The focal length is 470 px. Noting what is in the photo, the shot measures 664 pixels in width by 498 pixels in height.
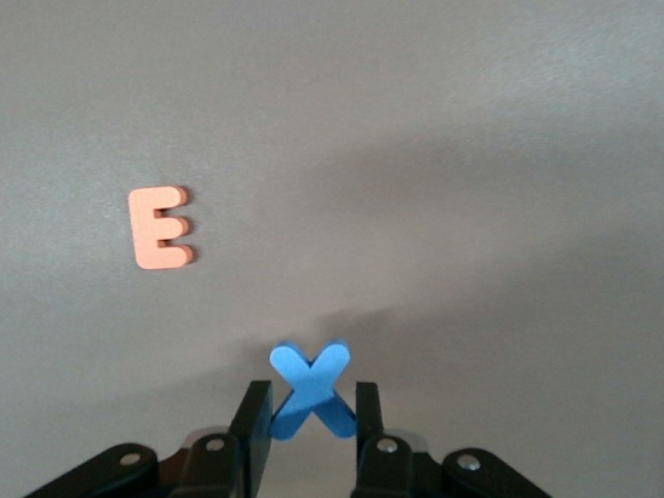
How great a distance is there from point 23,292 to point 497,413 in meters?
0.20

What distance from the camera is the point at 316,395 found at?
0.16 meters

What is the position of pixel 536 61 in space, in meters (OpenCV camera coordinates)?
(0.079, -0.073, 0.179)

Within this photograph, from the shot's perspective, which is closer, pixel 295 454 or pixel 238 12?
pixel 238 12

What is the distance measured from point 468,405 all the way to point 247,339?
3.84 inches

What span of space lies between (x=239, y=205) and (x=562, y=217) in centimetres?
13.1

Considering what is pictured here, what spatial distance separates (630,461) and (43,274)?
263 mm

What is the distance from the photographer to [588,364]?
0.643 ft

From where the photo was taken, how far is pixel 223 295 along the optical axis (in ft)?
0.64

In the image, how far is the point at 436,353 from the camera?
196mm

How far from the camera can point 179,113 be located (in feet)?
0.60

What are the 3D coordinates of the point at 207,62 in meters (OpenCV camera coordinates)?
(-0.048, -0.072, 0.181)

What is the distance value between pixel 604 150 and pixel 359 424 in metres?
0.14

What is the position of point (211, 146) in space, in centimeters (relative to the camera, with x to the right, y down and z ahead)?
(-4.7, -4.1, 18.5)

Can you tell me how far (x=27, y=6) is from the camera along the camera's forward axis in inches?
7.05

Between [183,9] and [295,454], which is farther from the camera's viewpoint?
[295,454]

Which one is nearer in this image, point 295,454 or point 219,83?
point 219,83

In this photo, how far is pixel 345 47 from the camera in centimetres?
18.0

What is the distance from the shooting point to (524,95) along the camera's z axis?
0.594ft

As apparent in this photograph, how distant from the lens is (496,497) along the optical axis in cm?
9.7

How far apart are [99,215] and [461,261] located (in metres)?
0.15
